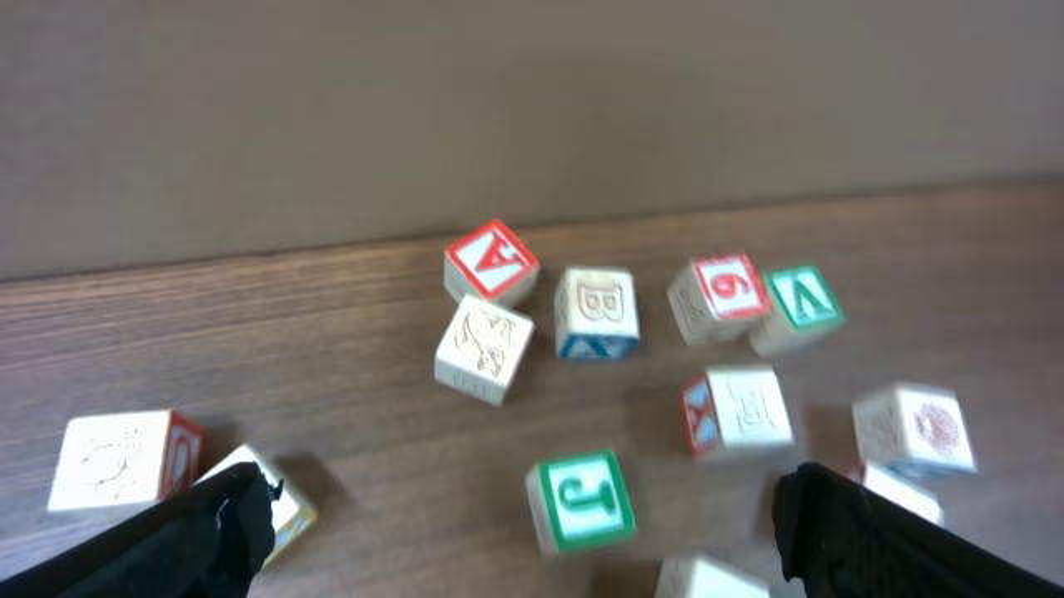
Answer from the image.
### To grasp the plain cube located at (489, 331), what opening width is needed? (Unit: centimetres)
Measured across, the plain cube located at (489, 331) comes to 3.0 cm.

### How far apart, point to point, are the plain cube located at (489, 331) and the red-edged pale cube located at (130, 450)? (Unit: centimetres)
Going straight from the plain cube located at (489, 331) to the red-edged pale cube located at (130, 450) covers 12.6 cm.

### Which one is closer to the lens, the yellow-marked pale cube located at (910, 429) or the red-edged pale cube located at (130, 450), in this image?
Of the yellow-marked pale cube located at (910, 429) and the red-edged pale cube located at (130, 450), the lower depth value goes to the red-edged pale cube.

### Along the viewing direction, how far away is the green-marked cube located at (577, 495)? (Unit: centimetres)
The distance between the lens and the green-marked cube located at (577, 495) is 18.9 cm.

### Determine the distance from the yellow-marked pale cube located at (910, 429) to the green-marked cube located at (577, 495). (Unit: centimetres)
The 3D distance between the yellow-marked pale cube located at (910, 429) and the green-marked cube located at (577, 495) comes to 14.5 cm.

